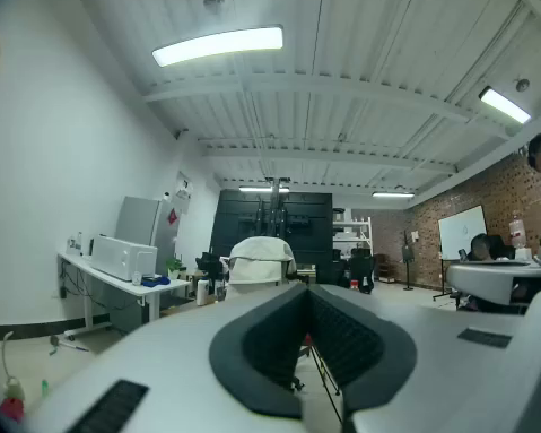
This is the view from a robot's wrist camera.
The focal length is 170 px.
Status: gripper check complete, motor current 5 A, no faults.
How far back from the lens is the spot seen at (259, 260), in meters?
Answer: 0.97
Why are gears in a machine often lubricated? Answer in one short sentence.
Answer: Lubrication reduces friction and wear between the gear teeth.
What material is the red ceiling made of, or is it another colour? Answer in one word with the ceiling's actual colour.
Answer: White
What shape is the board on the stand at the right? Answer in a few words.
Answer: Roughly rectangular
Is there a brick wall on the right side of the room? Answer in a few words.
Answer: Yes, there is.
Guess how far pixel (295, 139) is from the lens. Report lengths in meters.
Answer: 3.10
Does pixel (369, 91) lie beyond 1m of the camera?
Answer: Yes.
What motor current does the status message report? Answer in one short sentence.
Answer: The reported motor current is 5 A.
